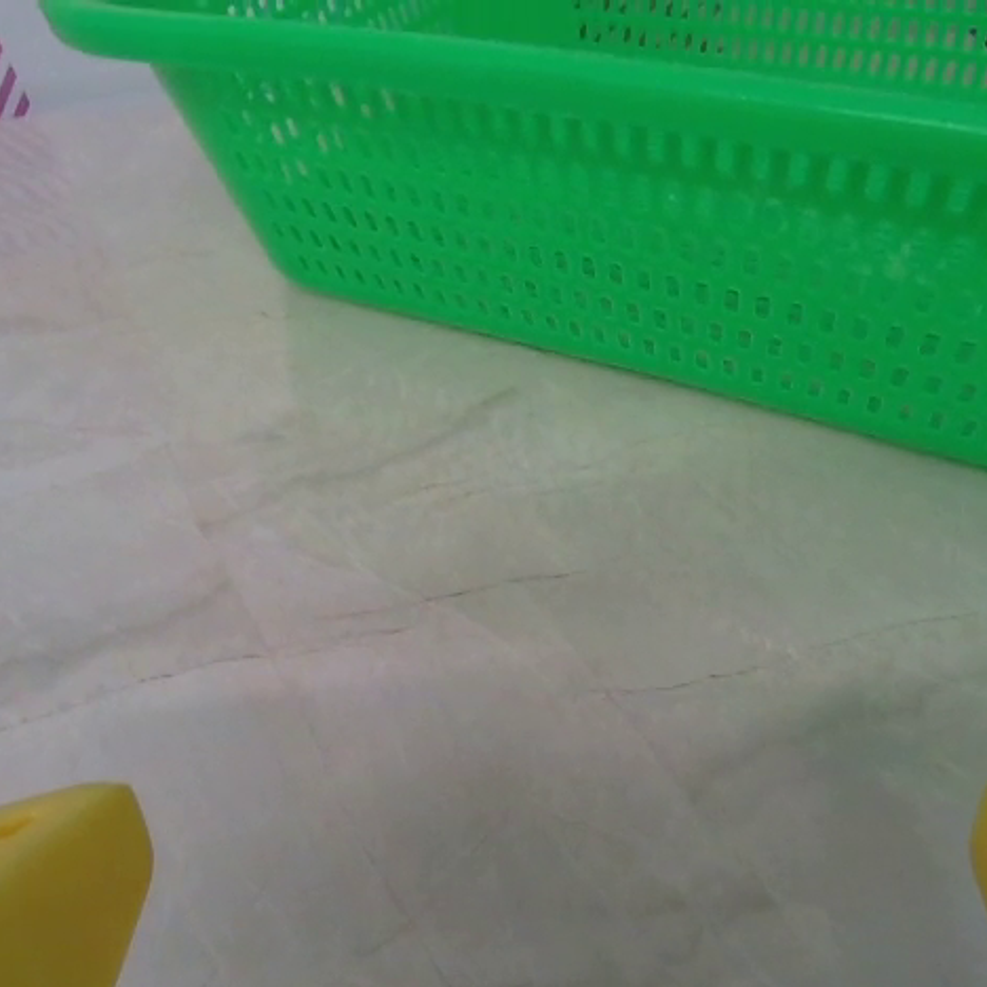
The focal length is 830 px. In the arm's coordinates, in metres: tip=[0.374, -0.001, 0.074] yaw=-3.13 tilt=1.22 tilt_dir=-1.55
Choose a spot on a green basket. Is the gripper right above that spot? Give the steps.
Green basket: at (914, 222)
Going straight down, the gripper lands at: (573, 978)
Gap right in the picture ≈ 0.069 m
Gap up in the picture ≈ 0.109 m
Picture right, in the arm's axes = (cos(yaw), sin(yaw)) = (cos(-3.13), sin(-3.13)) = (-1.000, -0.012)
Picture up, in the arm's axes = (-sin(yaw), cos(yaw)) = (0.012, -1.000)
Move = gap right · picture right + gap up · picture up = 0.069 · (-1.000, -0.012) + 0.109 · (0.012, -1.000) = (-0.068, -0.110) m
New position = tip + move = (0.374, -0.001) + (-0.068, -0.110) = (0.306, -0.111) m
Length of the move = √((-0.068)² + (-0.110)²) = 0.129 m
Lined up (within 0.02 m)? 0.129 ≥ 0.02, so no
